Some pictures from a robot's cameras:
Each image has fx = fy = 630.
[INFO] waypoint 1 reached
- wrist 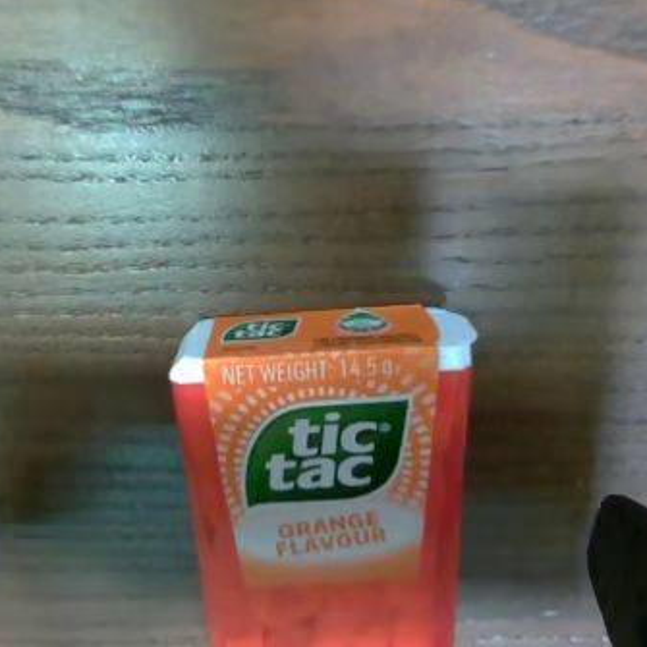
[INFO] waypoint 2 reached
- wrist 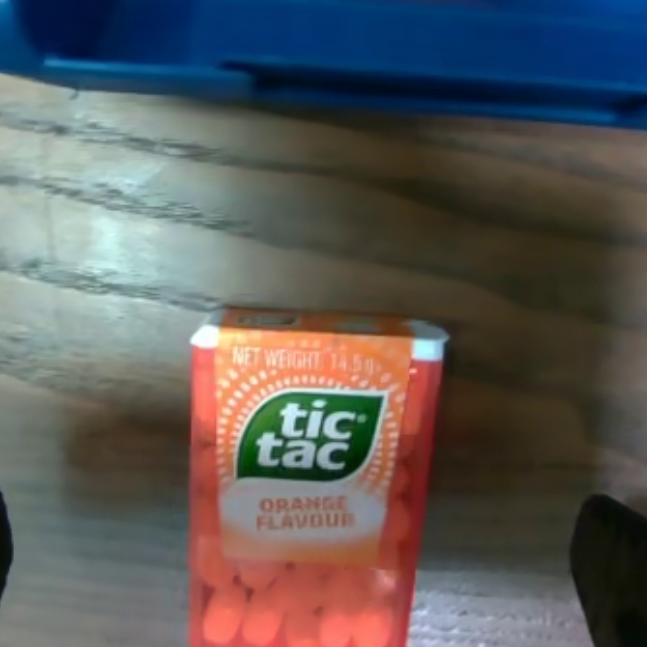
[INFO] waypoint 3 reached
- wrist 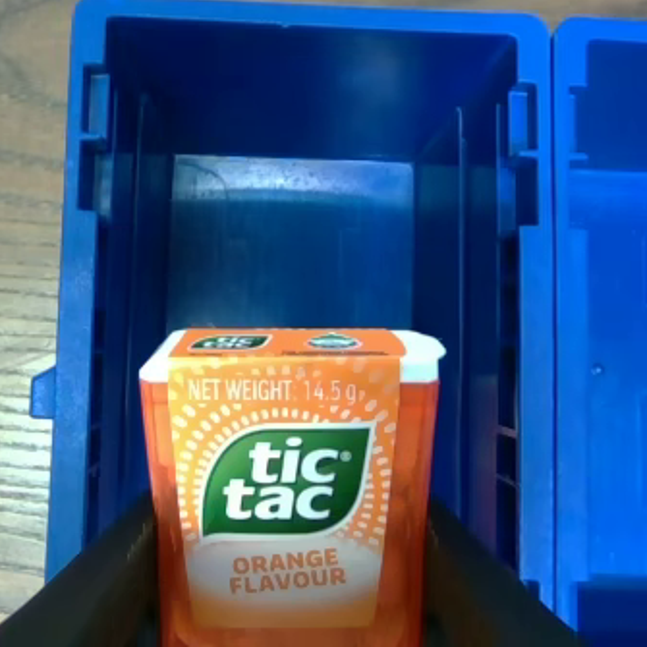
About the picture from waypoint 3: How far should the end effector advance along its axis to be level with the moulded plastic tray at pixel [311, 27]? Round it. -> roughly 3 inches
